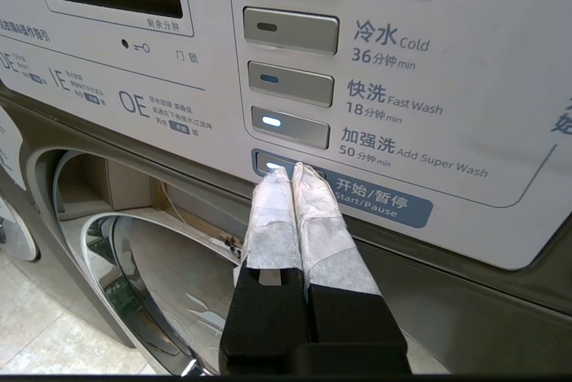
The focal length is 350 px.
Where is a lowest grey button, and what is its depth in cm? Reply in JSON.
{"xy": [290, 127], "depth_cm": 11.8}
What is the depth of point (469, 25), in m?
0.075
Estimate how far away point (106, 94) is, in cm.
16.3
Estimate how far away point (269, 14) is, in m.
0.096
